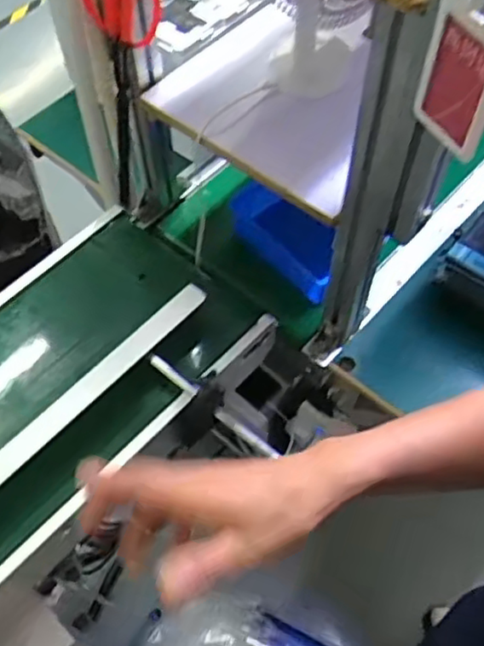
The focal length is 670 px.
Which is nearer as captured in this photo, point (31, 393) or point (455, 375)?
point (31, 393)

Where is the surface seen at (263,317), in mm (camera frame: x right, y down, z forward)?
(27, -6, 830)

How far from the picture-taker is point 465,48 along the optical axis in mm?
452

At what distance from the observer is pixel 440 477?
0.452m

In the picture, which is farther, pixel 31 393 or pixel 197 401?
pixel 31 393

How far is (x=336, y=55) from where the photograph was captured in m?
0.826

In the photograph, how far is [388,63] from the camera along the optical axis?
1.794 ft

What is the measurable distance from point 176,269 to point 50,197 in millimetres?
433

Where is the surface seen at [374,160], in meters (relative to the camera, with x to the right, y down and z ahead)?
(0.129, -0.157, 0.657)

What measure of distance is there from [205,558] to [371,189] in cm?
44.1

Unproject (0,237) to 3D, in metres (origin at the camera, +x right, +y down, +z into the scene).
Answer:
(-0.589, -0.208, 1.612)

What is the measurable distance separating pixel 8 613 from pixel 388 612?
832 millimetres

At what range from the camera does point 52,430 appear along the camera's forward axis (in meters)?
0.728

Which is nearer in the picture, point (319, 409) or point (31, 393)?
point (31, 393)

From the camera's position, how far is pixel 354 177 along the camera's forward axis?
0.674m

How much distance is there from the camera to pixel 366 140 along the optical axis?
63.6 centimetres

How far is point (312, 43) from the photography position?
0.814 metres

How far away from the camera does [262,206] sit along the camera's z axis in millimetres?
900

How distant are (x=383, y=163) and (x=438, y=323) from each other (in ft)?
1.001

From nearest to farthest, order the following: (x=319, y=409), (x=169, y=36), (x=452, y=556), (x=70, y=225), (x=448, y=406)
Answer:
(x=448, y=406), (x=169, y=36), (x=319, y=409), (x=70, y=225), (x=452, y=556)

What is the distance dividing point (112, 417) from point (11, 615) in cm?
24.2

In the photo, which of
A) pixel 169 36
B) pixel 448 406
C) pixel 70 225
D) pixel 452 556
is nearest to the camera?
pixel 448 406

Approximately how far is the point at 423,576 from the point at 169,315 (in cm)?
86.5
